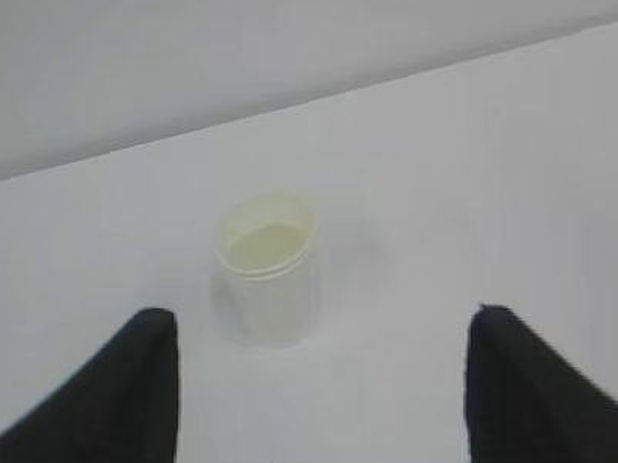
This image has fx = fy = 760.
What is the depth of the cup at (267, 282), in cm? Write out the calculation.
Physical span ≈ 10.0 cm
Edge pixels: (265, 192), (269, 344)
Apparent span = √((269 − 265)² + (344 − 192)²) = 152 px
Distance = focal length × physical span / apparent span = 760 × 10.0 / 152 = 50.0 cm
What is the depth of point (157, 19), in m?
0.660
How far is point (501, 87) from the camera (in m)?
0.701
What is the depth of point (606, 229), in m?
0.545
